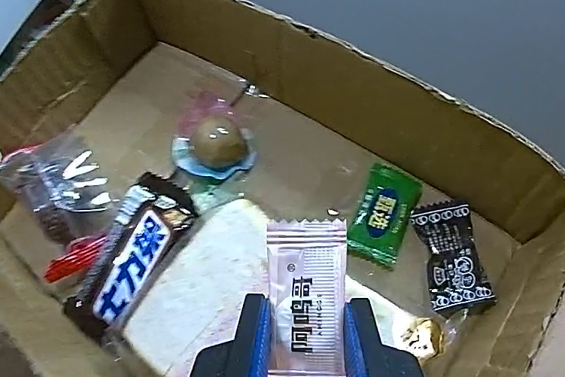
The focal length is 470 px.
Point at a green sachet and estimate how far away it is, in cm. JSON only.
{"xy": [385, 215], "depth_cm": 20.7}
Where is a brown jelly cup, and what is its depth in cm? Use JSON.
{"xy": [217, 141], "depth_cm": 21.8}
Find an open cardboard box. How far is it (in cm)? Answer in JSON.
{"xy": [539, 162], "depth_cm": 16.2}
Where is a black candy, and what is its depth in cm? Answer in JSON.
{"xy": [453, 272], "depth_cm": 19.1}
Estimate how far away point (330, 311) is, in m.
0.12
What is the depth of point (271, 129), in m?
0.24
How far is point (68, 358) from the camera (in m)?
0.16
